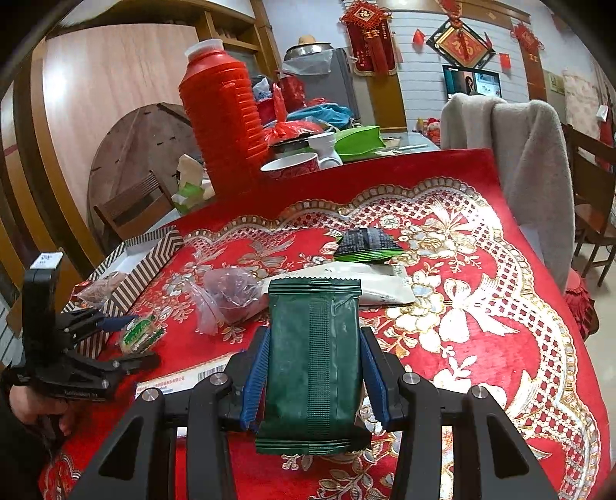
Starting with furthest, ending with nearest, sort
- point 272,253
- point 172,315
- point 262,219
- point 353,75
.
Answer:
point 353,75
point 262,219
point 272,253
point 172,315

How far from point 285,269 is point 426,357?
0.572ft

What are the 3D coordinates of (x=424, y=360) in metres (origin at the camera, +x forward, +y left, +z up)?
(0.146, -0.081, -0.062)

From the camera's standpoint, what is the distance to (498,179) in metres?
0.239

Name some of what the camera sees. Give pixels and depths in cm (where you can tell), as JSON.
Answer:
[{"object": "small dark pouch", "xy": [366, 242], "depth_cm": 21.4}, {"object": "white packet", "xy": [384, 286], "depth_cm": 19.6}, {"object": "clear plastic bag", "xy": [227, 292]}, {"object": "dark green packet", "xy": [314, 362], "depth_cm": 10.1}]

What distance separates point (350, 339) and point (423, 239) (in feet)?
0.627

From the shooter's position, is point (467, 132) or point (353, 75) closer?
point (467, 132)

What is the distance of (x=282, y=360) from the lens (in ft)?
0.334

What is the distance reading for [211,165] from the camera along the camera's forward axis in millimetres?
366

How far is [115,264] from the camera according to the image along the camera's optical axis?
0.419 m

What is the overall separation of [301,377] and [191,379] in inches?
4.21

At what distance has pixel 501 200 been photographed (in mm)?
239

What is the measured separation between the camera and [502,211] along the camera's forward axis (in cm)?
23.4

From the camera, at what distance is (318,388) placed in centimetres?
9.4

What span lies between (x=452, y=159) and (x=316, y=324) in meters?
0.289

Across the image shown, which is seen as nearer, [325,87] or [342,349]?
[342,349]

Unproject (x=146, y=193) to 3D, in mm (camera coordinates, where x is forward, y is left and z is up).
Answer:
(884, 768, 375)

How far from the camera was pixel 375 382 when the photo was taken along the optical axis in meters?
0.080
